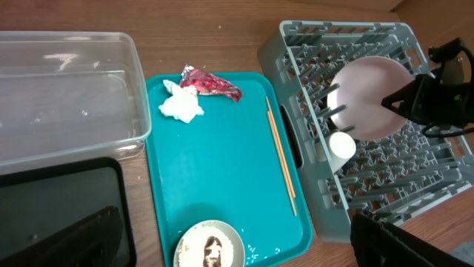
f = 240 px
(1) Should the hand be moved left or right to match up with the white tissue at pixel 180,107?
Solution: Left
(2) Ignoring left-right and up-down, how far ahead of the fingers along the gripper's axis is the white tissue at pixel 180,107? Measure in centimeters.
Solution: Roughly 37.3 cm
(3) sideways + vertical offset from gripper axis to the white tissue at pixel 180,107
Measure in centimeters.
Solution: Left: 11.2 cm and down: 8.7 cm
